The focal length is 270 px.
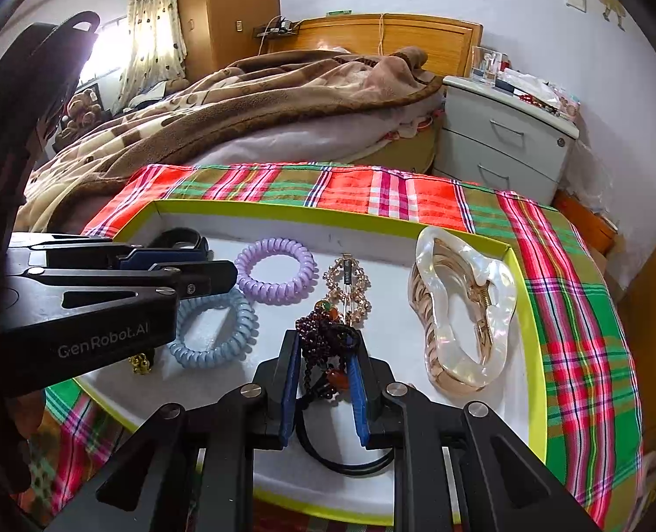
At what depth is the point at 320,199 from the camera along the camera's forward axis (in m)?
0.222

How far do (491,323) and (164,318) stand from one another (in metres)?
0.134

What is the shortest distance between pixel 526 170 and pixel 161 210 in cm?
79.2

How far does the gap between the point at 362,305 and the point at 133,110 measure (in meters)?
2.287

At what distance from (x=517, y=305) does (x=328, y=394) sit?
113mm

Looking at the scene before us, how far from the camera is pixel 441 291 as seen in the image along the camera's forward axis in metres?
0.117

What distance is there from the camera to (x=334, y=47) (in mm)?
1094

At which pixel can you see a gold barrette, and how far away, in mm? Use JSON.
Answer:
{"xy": [348, 284], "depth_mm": 159}

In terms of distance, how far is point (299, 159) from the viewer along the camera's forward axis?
0.485 meters

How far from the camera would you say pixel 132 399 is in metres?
0.107

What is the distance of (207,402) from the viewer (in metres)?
0.112

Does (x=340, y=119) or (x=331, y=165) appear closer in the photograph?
(x=331, y=165)

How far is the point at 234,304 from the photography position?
148 millimetres

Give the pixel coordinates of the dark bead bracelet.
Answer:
(328,335)

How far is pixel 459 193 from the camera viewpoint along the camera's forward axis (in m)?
0.233

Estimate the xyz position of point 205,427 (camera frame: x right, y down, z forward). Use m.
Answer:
(-0.034, 0.045, 0.059)

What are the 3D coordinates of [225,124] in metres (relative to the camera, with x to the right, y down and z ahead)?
(-0.190, -0.266, 0.425)

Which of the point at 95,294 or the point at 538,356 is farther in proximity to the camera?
the point at 538,356

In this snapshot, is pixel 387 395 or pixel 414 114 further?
pixel 414 114
